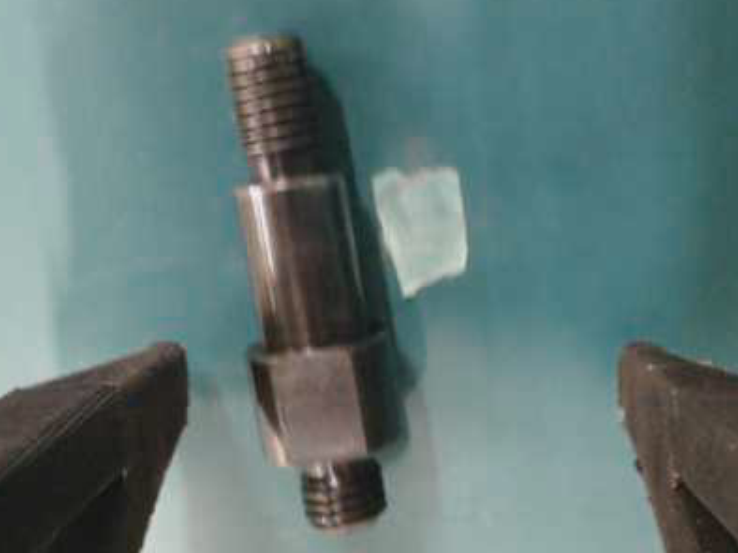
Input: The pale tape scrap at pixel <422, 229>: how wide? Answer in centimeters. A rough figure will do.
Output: About 1 cm.
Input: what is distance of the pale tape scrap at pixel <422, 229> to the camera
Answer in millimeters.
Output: Roughly 153 mm from the viewpoint.
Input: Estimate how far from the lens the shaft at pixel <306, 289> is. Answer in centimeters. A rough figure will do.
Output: Estimated at 14 cm.
